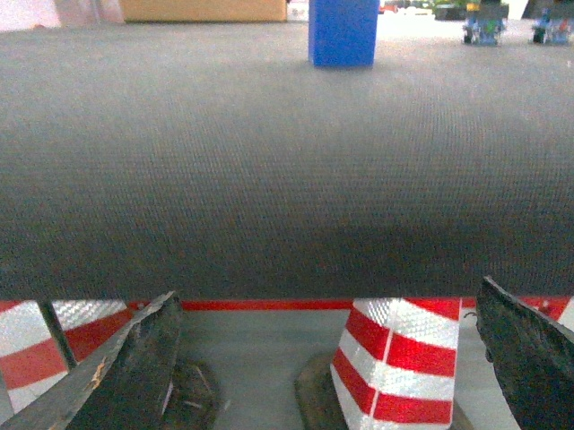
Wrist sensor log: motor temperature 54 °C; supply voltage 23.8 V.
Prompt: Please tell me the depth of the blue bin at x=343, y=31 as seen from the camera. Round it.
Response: about 10 inches

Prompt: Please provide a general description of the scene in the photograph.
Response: A broad, dark grey surface fills most of the view, with a blue, box-like object near its far edge. Below the near edge of the surface, there are red-and-white striped shapes against a grey background. Dark parts of the gripper appear in the lower corners.

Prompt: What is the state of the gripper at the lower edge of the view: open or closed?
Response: The gripper is open.

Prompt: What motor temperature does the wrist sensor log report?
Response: 54 °C

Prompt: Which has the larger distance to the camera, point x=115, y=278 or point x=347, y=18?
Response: point x=347, y=18

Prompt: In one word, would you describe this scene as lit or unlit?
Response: Lit

